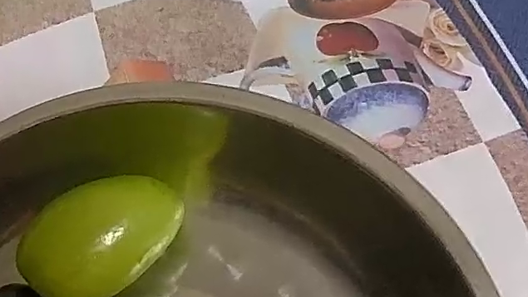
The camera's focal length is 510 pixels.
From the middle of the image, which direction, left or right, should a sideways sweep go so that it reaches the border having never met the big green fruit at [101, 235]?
Right
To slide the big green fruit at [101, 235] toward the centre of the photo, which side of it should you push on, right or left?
Left
